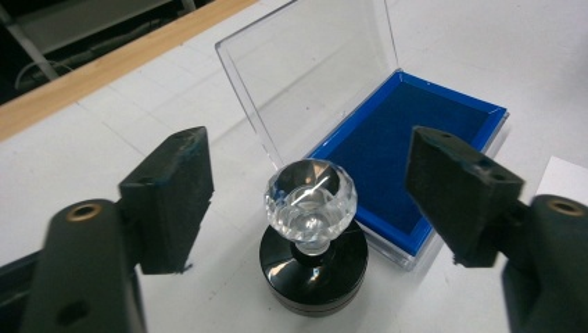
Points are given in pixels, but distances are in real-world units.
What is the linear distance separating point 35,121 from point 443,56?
15.45 inches

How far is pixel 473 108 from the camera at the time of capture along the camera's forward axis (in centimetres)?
21.1

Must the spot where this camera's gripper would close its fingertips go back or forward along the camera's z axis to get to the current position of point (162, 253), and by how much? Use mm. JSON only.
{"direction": "back", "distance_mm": 32}

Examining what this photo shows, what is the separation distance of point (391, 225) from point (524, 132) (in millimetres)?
136

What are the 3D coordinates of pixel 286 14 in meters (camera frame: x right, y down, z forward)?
(-0.004, -0.083, 0.164)

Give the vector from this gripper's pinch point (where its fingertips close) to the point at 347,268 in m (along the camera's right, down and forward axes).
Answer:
(0.020, 0.051, 0.030)

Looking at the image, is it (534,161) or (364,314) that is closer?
(364,314)

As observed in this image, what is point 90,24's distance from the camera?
1.36m

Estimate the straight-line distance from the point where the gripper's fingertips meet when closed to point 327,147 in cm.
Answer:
9.0

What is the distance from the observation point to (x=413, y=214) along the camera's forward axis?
162 mm

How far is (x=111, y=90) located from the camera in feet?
0.93

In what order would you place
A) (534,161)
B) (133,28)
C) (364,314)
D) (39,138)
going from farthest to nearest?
(133,28) → (39,138) → (534,161) → (364,314)

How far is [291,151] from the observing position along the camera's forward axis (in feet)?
0.72

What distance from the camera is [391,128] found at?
20.4 centimetres

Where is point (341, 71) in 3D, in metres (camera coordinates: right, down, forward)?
(0.035, -0.070, 0.221)

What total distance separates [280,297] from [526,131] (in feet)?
0.68

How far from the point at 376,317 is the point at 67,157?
246 millimetres

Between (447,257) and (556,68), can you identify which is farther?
(556,68)

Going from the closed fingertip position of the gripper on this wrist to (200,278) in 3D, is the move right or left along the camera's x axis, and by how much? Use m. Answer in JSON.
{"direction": "left", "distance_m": 0.056}

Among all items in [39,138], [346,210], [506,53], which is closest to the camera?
[346,210]

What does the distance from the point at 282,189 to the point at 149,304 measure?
0.11 metres

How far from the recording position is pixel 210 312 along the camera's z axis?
0.15m

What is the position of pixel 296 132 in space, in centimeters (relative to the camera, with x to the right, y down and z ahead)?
(0.1, -2.5, 21.8)

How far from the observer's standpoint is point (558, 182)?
184mm

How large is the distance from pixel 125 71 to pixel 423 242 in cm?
34.5

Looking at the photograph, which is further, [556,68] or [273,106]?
[556,68]

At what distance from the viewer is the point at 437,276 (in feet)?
0.51
